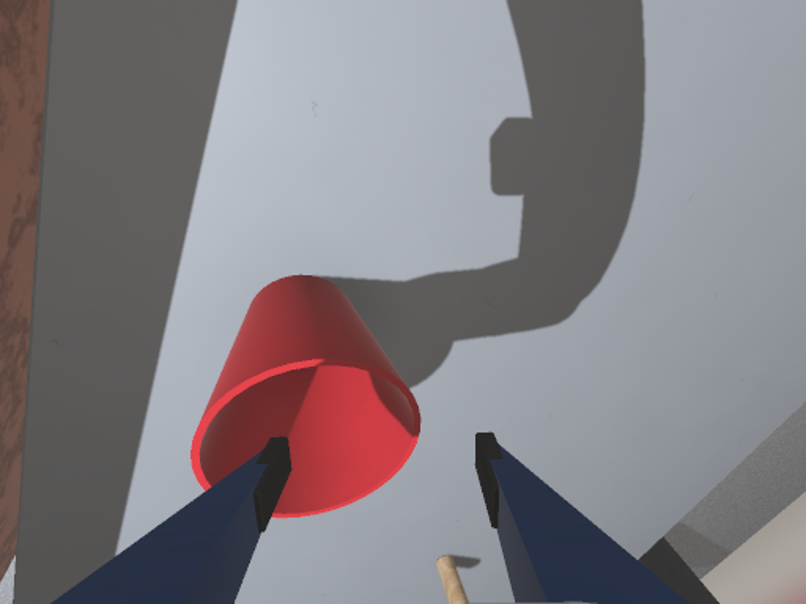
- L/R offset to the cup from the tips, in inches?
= 1.9 to the left
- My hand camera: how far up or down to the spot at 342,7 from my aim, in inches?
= 6.5 up
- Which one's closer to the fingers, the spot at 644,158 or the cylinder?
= spot at 644,158
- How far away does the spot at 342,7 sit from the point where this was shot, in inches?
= 6.6
